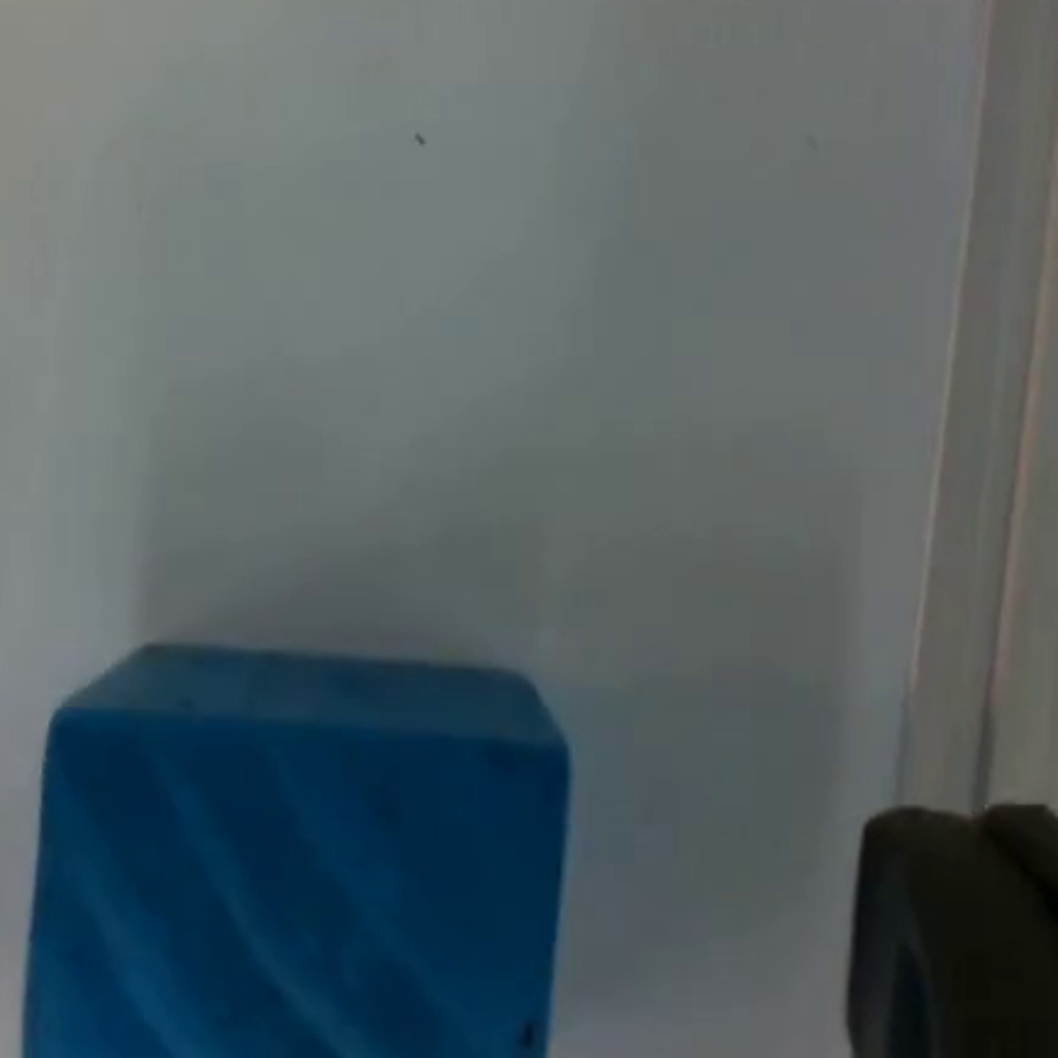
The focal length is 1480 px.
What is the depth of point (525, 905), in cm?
14.0
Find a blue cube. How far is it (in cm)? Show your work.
Position in the image: (298, 861)
Edge pixels: (39, 846), (560, 885)
Size in the image = sqrt((560 - 39)^2 + (885 - 846)^2) = 522 px
Real size ≈ 4.9 cm
Distance = focal length * real size / size in the image = 1480 * 4.9 / 522 = 13.9 cm
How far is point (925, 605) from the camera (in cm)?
18.9
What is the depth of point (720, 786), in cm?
19.0
